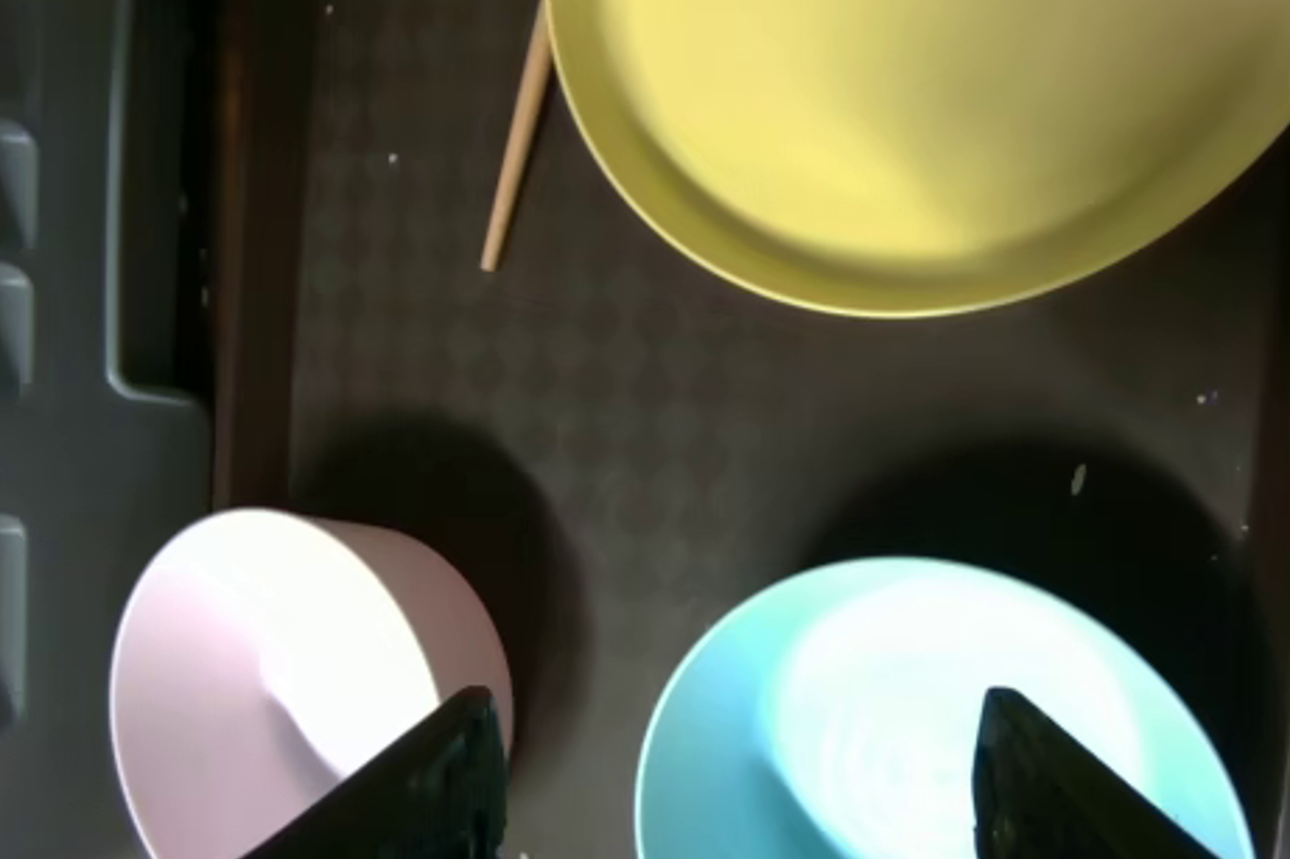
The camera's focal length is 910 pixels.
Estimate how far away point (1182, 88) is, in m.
0.19
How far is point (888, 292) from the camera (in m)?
0.21
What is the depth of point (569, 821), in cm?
25.8
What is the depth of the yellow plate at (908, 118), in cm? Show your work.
Real size: about 15.5 cm
Edges: (583, 125), (1283, 125)
Apparent size = 1283 - 583 = 700 px
Depth = focal length * real size / apparent size = 910 * 15.5 / 700 = 20.1 cm
